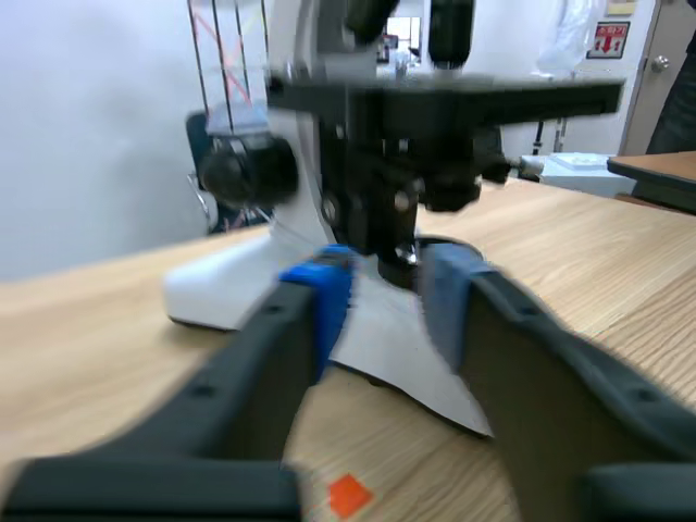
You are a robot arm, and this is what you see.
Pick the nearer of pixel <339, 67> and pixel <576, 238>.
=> Pixel <339, 67>.
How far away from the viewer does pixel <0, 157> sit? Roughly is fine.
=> 99 centimetres.
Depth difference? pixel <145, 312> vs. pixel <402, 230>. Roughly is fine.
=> 9 centimetres.
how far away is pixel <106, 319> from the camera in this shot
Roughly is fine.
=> 36 centimetres.
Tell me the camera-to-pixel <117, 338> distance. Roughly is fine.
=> 33 centimetres.
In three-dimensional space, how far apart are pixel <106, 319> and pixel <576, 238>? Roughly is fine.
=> 51 centimetres.
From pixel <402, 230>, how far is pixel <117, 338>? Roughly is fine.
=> 24 centimetres.
